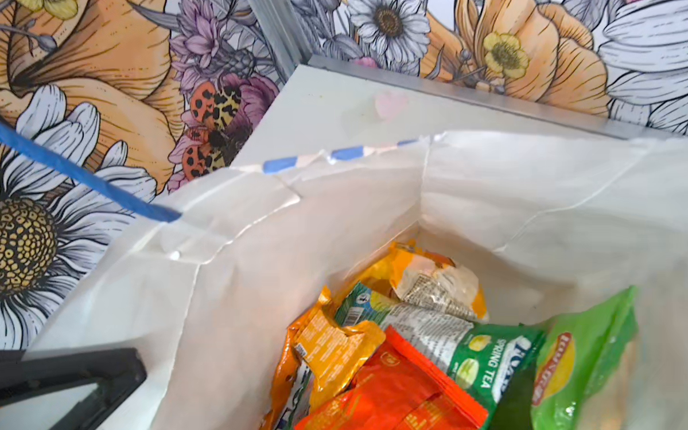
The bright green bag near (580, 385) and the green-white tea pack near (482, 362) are 2.3 inches apart.
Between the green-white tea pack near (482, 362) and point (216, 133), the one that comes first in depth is the green-white tea pack near (482, 362).
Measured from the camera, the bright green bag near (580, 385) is 6.0 inches away.
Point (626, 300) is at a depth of 6.0 inches.
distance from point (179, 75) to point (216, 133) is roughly 3.5 inches
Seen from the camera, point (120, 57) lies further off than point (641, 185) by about 15.1 inches.
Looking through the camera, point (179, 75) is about 23.1 inches away.
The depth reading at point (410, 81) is 23.8 inches.
